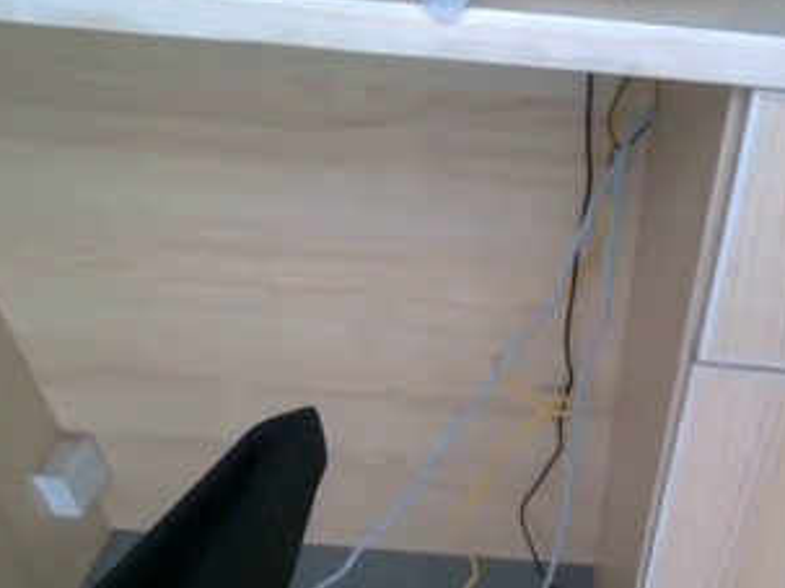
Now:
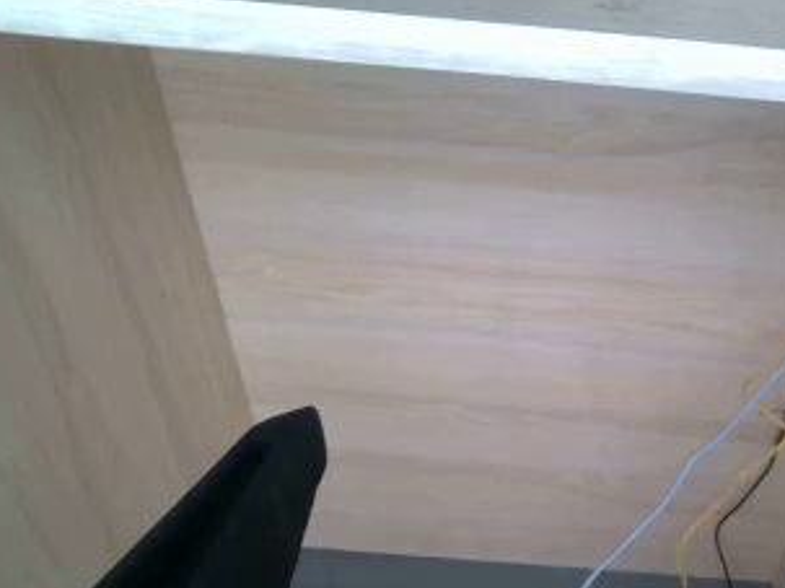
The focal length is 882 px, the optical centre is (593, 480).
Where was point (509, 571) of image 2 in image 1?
[328, 552]
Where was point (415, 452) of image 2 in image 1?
[213, 430]
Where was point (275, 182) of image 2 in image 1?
[11, 154]
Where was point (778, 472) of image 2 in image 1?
[572, 453]
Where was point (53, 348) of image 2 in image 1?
out of view
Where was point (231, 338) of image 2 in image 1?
[5, 313]
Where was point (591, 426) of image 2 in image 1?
[379, 404]
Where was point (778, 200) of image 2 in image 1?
[507, 172]
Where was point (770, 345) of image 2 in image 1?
[535, 322]
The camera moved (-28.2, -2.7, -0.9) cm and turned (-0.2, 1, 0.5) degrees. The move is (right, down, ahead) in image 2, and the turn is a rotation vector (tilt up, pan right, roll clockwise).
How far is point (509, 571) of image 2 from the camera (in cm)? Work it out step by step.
Same point in image 1: (328, 552)
Lens distortion: small
With the camera's turn undone = (328, 552) rotated by (0.2, -1, -0.5) degrees = (312, 552)
Parallax in x = 312 − 509 = -197 px
Pixels from centre = 312 − 593 = -281 px
Depth = (focal length × move right − pixels from centre × move ahead) / parallax = (882 × (-28.2) − (-281) × (-0.9)) / (-197) = (-24872.4 − 252.9) / (-197) = -25125.3 / (-197) = 127.5 cm
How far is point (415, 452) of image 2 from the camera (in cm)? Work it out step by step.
Same point in image 1: (213, 430)
Lens distortion: small
With the camera's turn undone = (213, 430) rotated by (0.2, -1, -0.5) degrees = (194, 430)
Parallax in x = 194 − 415 = -221 px
Pixels from centre = 194 − 593 = -399 px
Depth = (focal length × move right − pixels from centre × move ahead) / parallax = (882 × (-28.2) − (-399) × (-0.9)) / (-221) = (-24872.4 − 359.1) / (-221) = -25231.5 / (-221) = 114.2 cm
